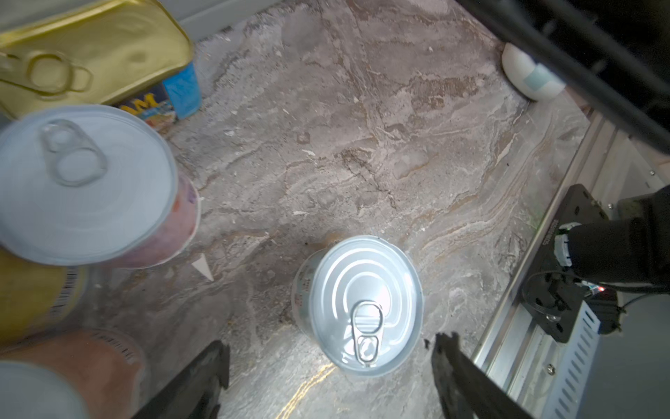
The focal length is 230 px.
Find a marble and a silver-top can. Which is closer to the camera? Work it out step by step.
Marble: at (362, 108), depth ≈ 24.6 cm
Silver-top can: at (362, 305), depth ≈ 13.9 cm
Compare the depths: 13.9 < 24.6
Closer: silver-top can
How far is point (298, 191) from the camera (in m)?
0.206
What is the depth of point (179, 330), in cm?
16.0
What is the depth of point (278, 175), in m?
0.204
